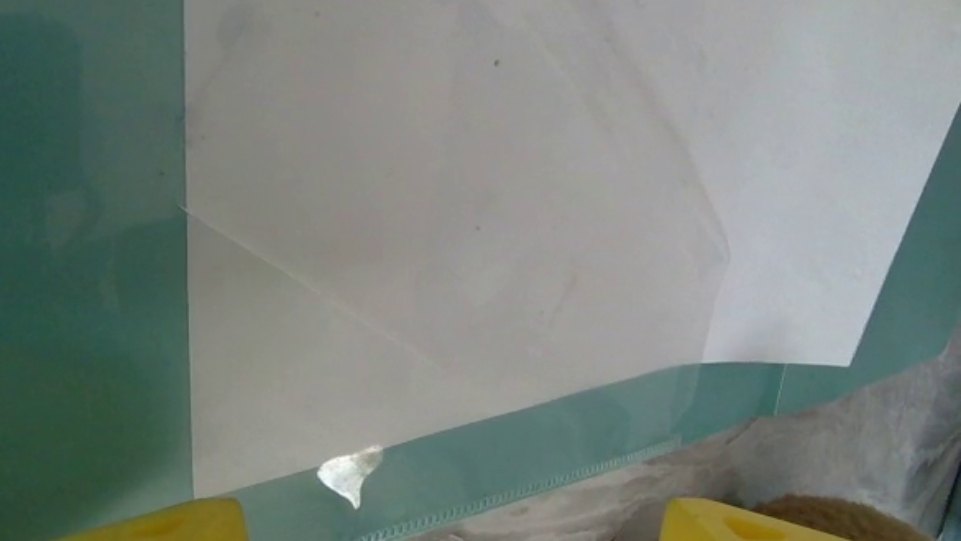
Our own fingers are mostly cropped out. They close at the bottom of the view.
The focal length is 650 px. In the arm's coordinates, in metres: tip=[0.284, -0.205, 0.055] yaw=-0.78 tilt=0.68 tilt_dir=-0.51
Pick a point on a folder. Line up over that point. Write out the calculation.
Folder: at (41, 226)
Going straight down, the gripper lands at: (319, 427)
Gap right in the picture ≈ -0.040 m
Gap up in the picture ≈ 0.043 m
Picture right, in the arm's axes = (cos(yaw), sin(yaw)) = (cos(-0.78), sin(-0.78)) = (0.711, -0.703)
Picture up, in the arm's axes = (-sin(yaw), cos(yaw)) = (0.703, 0.711)
Move = gap right × picture right + gap up × picture up = -0.040 × (0.711, -0.703) + 0.043 × (0.703, 0.711) = (0.002, 0.059) m
New position = tip + move = (0.284, -0.205) + (0.002, 0.059) = (0.286, -0.146) m
Length of the move = √(0.002² + 0.059²) = 0.059 m
Already lined up (within 0.02 m)? 0.059 ≥ 0.02, so no
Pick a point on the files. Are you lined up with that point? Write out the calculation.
Files: at (567, 143)
Going straight down, the gripper lands at: (319, 427)
Gap right in the picture ≈ 0.064 m
Gap up in the picture ≈ 0.051 m
Picture right, in the arm's axes = (cos(yaw), sin(yaw)) = (cos(-0.78), sin(-0.78)) = (0.711, -0.703)
Picture up, in the arm's axes = (-sin(yaw), cos(yaw)) = (0.703, 0.711)
Move = gap right × picture right + gap up × picture up = 0.064 × (0.711, -0.703) + 0.051 × (0.703, 0.711) = (0.081, -0.009) m
New position = tip + move = (0.284, -0.205) + (0.081, -0.009) = (0.365, -0.214) m
Length of the move = √(0.081² + (-0.009)²) = 0.081 m
Lined up (within 0.02 m)? 0.081 ≥ 0.02, so no
